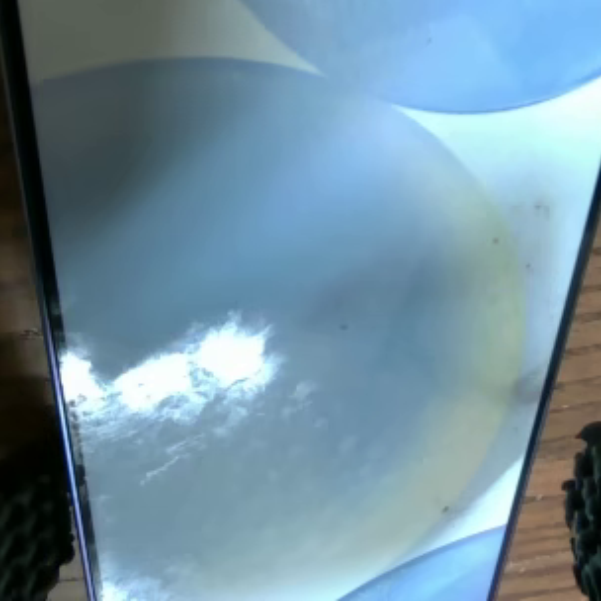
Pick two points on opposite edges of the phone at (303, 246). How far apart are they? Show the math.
True span ≈ 7.5 cm
Edges: (32, 246), (590, 246)
Apparent span = 590 − 32 = 558 px
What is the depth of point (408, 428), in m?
0.099
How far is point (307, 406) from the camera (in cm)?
9.1
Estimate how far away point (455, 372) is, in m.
0.096
